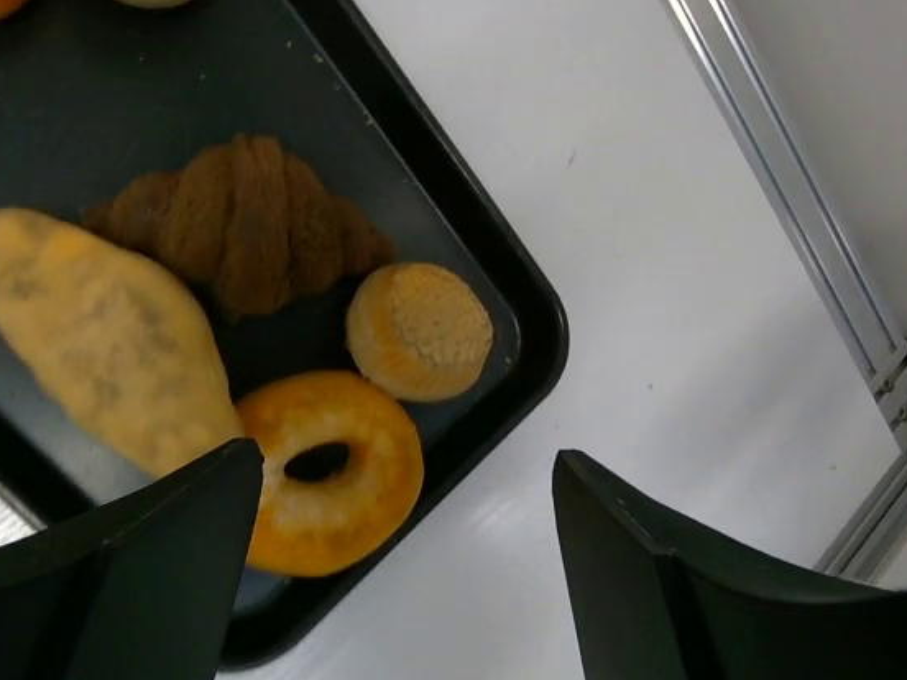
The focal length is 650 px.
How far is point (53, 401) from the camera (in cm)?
26.3
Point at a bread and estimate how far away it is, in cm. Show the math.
Pixel: (419, 329)
Endpoints: (347, 332), (492, 332)
Apparent size = 492 − 347 = 145 px
Physical size ≈ 6.6 cm
Distance = focal length × physical size / apparent size = 650 × 6.6 / 145 = 29.6 cm
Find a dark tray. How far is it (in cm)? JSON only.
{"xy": [36, 109], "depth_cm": 25.8}
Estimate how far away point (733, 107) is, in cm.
41.6
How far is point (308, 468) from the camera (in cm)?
30.2
